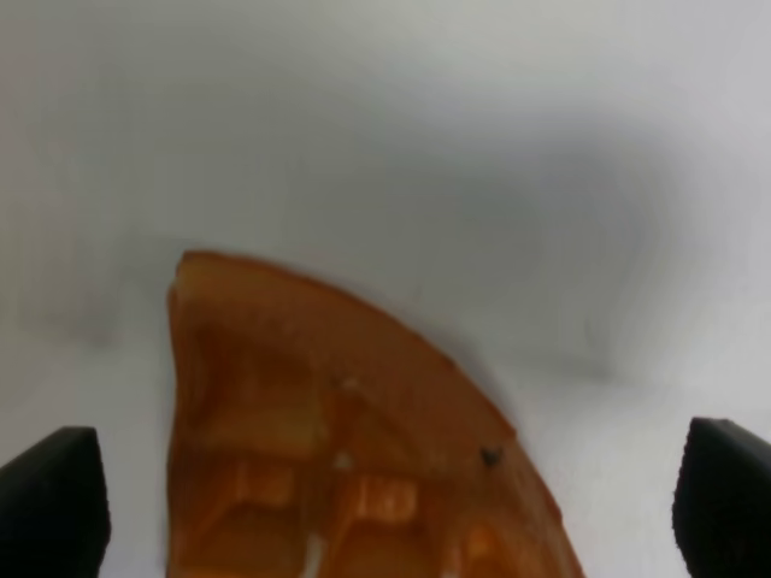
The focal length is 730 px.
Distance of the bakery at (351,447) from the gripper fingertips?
10 mm
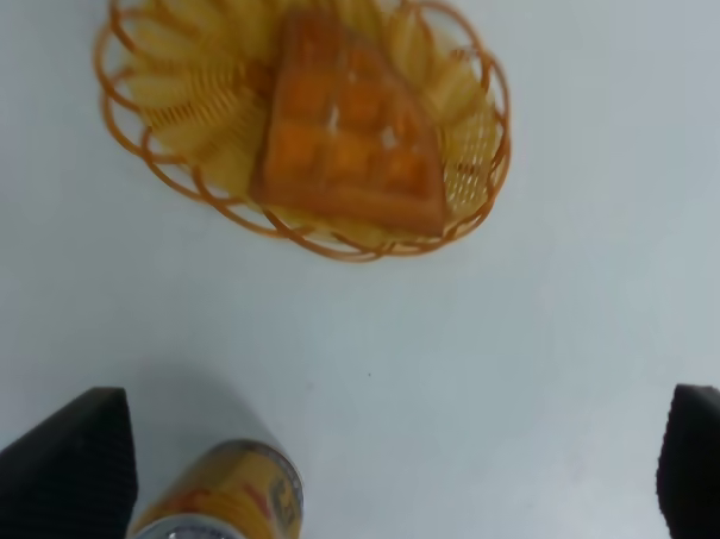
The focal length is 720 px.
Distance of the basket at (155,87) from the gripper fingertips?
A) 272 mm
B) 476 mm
A
